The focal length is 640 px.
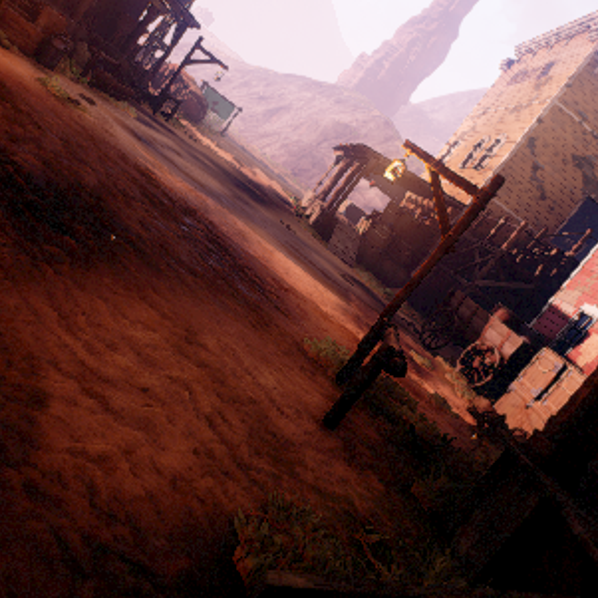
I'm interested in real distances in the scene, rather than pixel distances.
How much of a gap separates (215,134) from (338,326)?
30590 mm

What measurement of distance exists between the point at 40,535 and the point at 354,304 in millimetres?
11967

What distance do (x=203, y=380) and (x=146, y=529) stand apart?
6.34 ft

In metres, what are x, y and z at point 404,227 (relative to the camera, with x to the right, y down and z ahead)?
(3.88, -2.72, 23.80)

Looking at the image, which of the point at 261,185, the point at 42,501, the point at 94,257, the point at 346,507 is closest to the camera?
the point at 42,501

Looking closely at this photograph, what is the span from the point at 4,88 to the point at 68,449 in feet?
25.4

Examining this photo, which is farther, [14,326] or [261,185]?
[261,185]

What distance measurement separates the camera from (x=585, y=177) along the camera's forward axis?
915 inches

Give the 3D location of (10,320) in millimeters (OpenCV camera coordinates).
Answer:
(-1667, 120, 3621)

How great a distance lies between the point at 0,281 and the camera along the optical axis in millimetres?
3938

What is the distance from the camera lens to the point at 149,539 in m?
2.89

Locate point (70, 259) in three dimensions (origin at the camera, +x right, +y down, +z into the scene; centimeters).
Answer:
(-186, -33, 506)

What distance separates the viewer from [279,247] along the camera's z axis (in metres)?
14.0

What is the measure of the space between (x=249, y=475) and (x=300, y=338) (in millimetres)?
4067

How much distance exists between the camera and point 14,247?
14.8 ft

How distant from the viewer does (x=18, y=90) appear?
948cm

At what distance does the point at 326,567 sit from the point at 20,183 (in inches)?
170

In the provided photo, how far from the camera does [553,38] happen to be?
2677 centimetres

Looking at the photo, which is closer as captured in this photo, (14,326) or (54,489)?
(54,489)

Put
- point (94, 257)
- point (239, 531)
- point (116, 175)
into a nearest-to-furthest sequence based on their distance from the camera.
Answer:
1. point (239, 531)
2. point (94, 257)
3. point (116, 175)

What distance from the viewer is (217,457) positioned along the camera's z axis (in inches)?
155

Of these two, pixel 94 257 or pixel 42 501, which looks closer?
pixel 42 501

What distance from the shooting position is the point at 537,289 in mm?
20290
